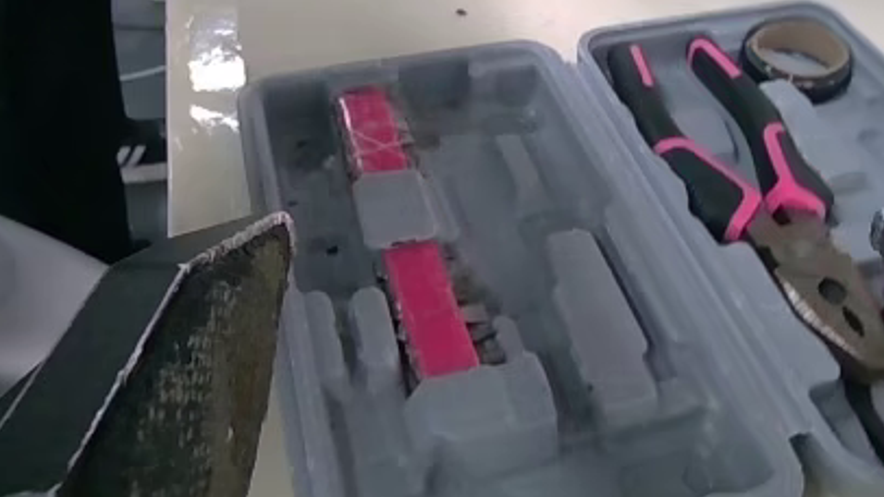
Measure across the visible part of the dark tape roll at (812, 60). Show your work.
True size: about 4.2 cm
Edge pixels: (748, 34), (849, 75)
Size in pixels = sqrt((849 - 748)^2 + (75 - 34)^2) = 109 px
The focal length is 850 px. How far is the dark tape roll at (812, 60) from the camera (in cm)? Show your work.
Distance from the camera = focal length * true size / size in pixels = 850 * 4.2 / 109 = 32.8 cm
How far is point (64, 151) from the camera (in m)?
0.865
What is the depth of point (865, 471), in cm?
20.9
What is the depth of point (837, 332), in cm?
23.5
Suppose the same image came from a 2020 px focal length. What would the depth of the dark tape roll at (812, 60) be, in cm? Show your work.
Distance from the camera = focal length * true size / size in pixels = 2020 * 4.2 / 109 = 77.8 cm
